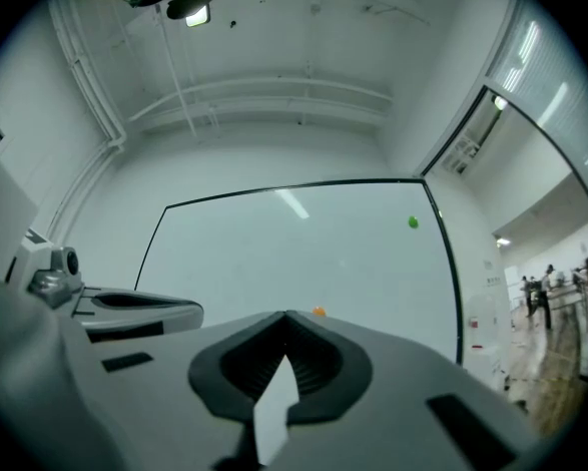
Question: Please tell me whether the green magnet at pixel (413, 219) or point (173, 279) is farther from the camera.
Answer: Point (173, 279).

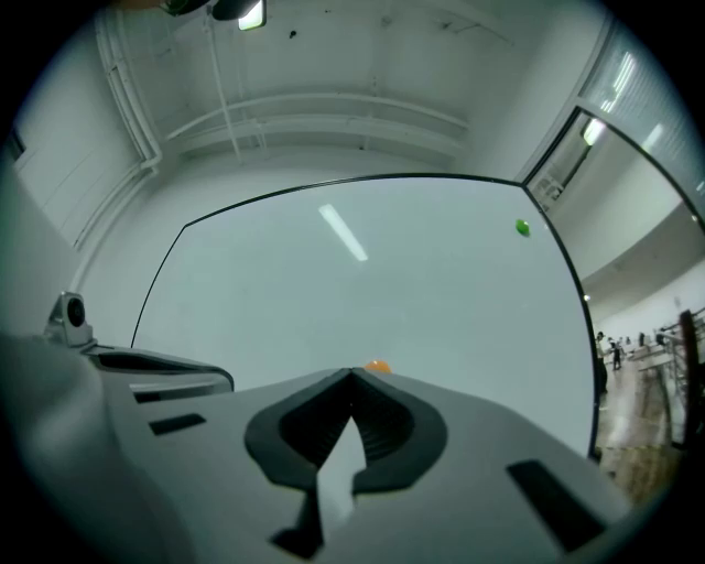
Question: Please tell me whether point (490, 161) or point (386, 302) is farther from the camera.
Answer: Point (490, 161).

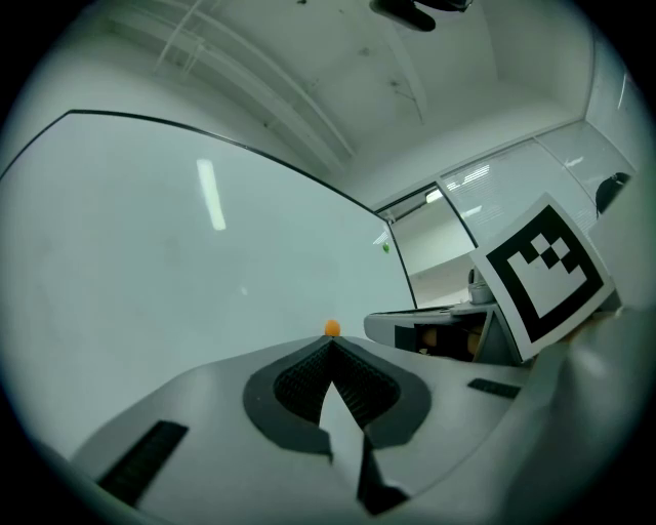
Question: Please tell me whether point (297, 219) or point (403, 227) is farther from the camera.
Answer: Point (403, 227).

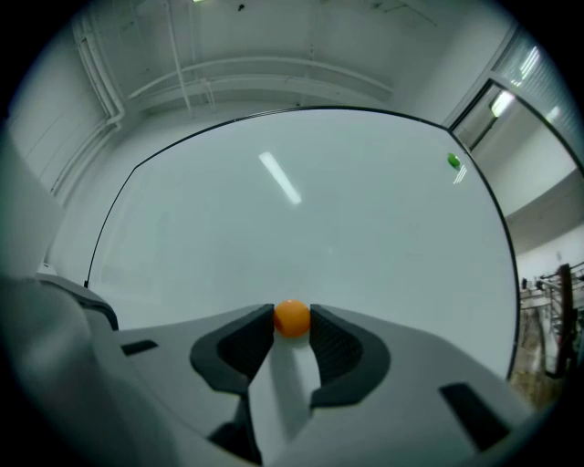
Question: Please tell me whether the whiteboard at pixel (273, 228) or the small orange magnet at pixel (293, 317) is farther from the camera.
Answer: The whiteboard.

